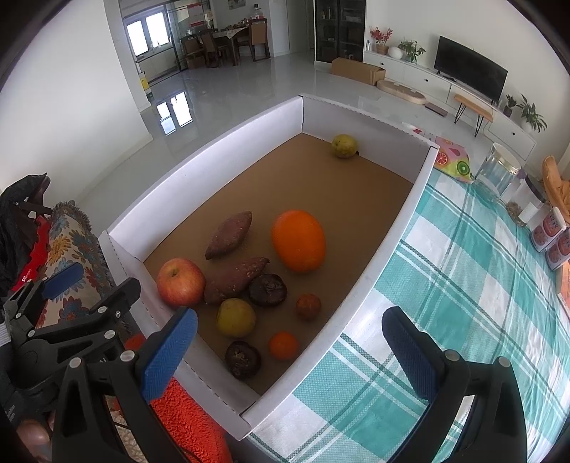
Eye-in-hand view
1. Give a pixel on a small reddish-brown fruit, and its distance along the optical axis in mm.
308,305, 247mm
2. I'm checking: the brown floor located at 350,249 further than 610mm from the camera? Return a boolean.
False
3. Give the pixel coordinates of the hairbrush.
Not in the image
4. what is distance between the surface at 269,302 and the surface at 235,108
Approximately 2044mm
